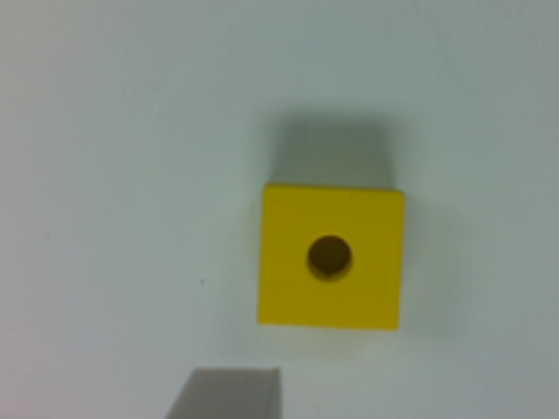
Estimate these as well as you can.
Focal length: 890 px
Prompt: Point to the yellow block.
Response: (330, 257)

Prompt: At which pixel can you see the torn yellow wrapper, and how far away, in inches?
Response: not in view

Prompt: How far into the scene is the point at (21, 312), counting from the camera in inches? No need to be exact. Leave out the unit.
Response: 14

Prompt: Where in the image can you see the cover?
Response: can't see any cover

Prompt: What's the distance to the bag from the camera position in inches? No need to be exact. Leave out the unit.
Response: not in the image

Prompt: depth of the point at (487, 286)
Measure in inches. No need to be exact. Leave out the unit.
Response: 13

